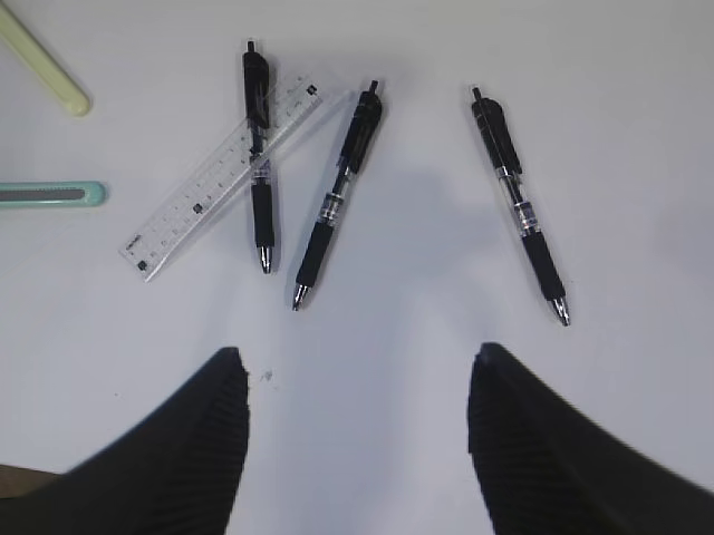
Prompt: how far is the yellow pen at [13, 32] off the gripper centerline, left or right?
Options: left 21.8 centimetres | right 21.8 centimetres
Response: left 21.8 centimetres

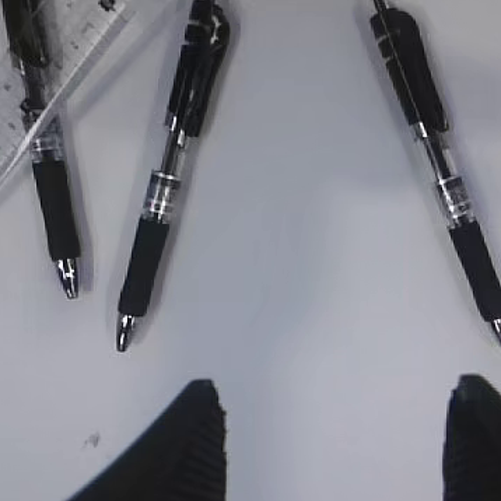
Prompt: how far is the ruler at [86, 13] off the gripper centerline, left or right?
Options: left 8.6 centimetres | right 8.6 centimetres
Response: left 8.6 centimetres

